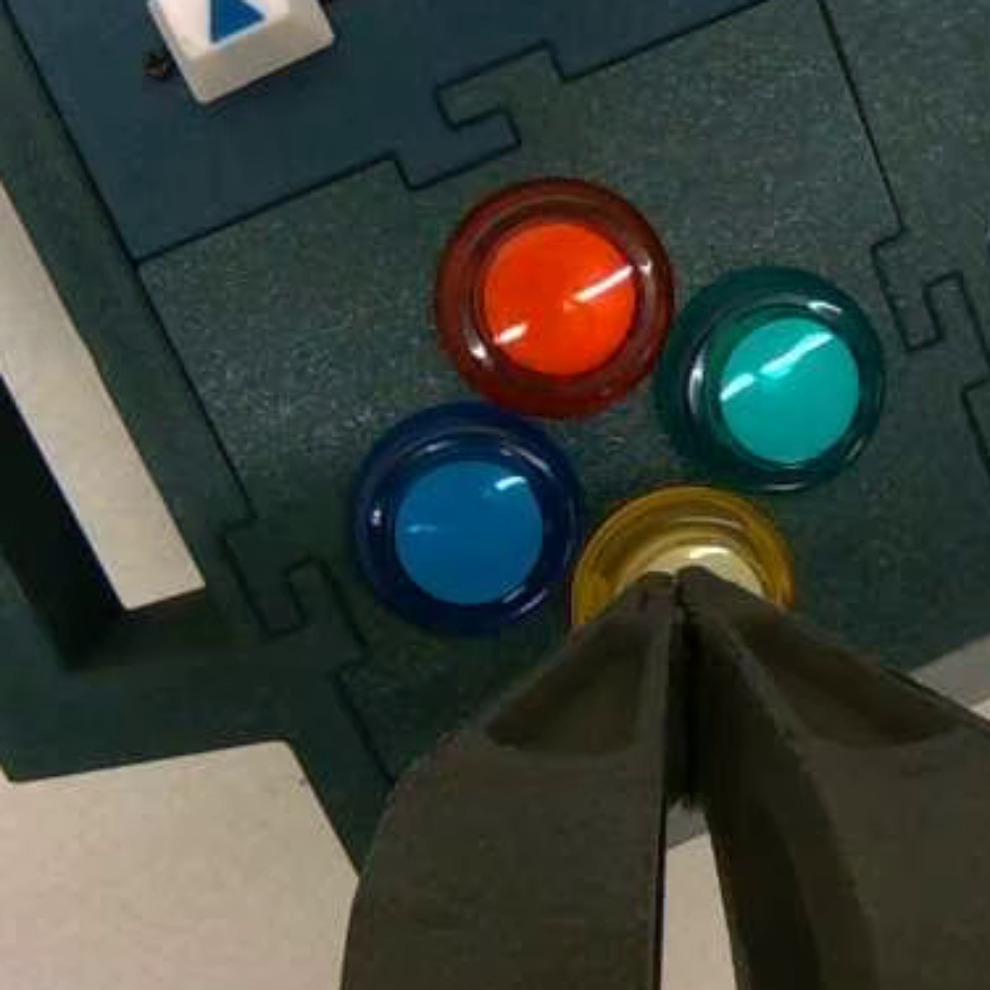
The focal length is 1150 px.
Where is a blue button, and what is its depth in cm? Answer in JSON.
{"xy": [467, 522], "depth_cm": 15.4}
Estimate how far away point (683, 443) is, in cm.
16.2
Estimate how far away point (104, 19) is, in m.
0.14
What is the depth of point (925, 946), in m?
0.07
